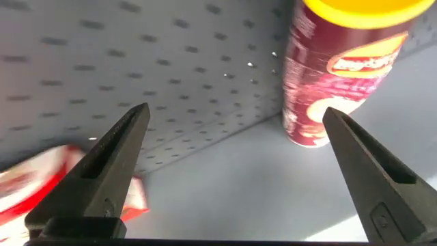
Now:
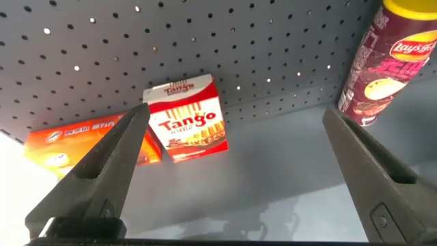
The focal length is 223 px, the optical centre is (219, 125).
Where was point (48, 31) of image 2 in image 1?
out of view
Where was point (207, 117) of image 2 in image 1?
hidden
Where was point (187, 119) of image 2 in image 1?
hidden
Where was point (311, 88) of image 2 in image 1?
[242, 109]
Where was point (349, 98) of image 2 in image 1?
[293, 120]
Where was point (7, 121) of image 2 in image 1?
out of view
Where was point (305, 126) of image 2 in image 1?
[244, 156]
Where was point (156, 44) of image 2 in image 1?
out of view
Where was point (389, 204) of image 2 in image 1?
on the gripper
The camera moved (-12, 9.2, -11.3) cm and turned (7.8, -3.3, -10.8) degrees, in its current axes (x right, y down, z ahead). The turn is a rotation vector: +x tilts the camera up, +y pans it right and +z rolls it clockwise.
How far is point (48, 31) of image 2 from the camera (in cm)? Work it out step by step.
In image 1: out of view, so can't triangulate
Estimated depth ≈ 24.4 cm
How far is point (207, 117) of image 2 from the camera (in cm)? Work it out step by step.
In image 1: hidden, so can't triangulate
Estimated depth ≈ 32.1 cm
